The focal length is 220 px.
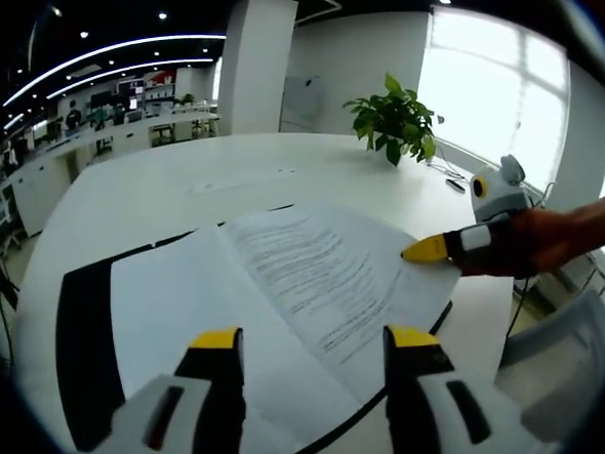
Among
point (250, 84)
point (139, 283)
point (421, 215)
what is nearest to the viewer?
point (139, 283)

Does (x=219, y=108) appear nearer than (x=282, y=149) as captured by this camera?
No

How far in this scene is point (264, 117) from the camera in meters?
2.67

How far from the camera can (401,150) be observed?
721 millimetres

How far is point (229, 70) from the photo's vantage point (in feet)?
7.06

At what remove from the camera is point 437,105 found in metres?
1.76

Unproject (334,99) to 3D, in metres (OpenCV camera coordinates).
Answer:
(0.435, -1.792, 2.648)

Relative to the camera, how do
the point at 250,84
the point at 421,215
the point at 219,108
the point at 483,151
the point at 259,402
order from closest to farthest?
1. the point at 259,402
2. the point at 421,215
3. the point at 483,151
4. the point at 250,84
5. the point at 219,108

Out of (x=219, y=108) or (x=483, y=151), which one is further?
(x=219, y=108)

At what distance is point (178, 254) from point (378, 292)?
0.854ft

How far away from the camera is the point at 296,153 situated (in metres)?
0.77

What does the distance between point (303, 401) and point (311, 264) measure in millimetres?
165

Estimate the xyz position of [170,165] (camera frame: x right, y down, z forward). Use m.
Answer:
(-0.406, -0.189, 0.558)

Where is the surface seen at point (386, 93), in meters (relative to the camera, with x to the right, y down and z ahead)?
(0.989, -1.623, 2.118)

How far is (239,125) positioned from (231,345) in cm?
290.5

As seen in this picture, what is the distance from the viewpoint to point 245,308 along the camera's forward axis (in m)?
0.20

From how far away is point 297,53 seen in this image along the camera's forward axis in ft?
9.12

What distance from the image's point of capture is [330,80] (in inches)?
101.26

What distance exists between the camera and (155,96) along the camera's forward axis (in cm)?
481.7

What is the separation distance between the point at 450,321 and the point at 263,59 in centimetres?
304.4

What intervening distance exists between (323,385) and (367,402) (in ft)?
0.15

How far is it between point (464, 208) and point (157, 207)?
2.768 ft

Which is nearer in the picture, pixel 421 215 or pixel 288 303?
pixel 288 303
